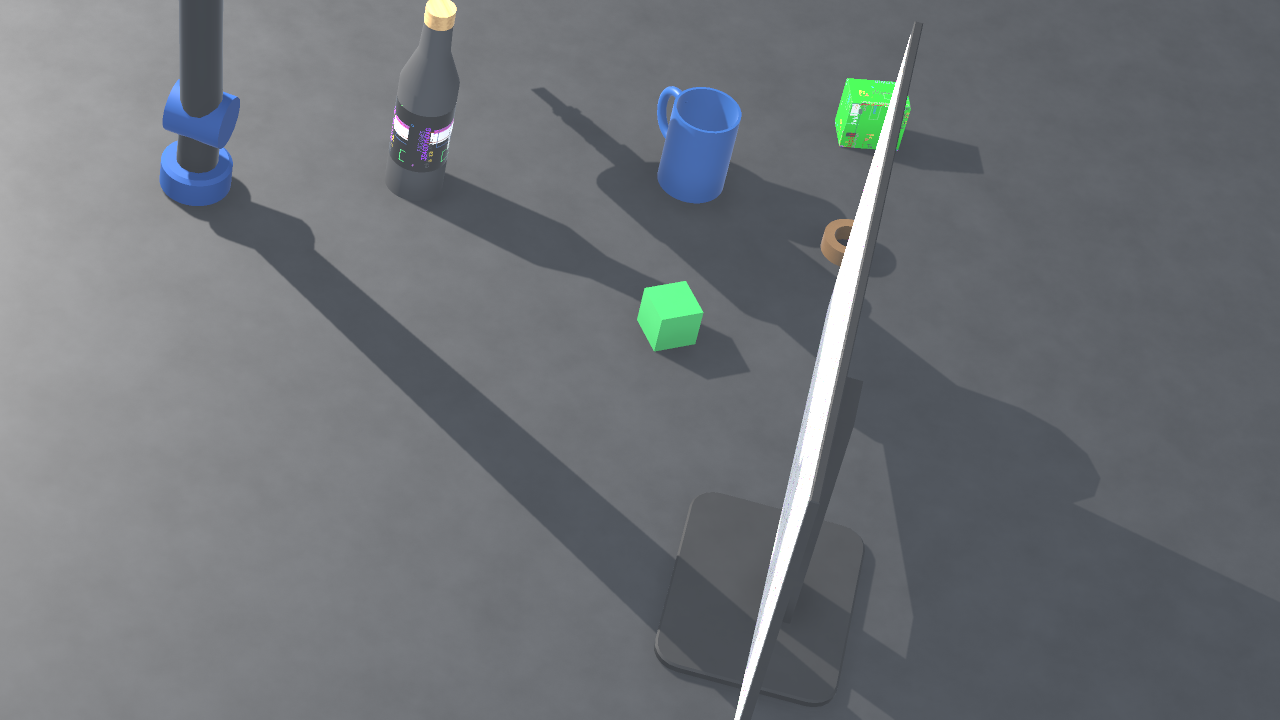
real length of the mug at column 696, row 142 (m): 0.12
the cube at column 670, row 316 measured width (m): 0.07
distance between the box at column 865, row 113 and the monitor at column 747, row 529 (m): 0.59
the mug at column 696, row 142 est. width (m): 0.07
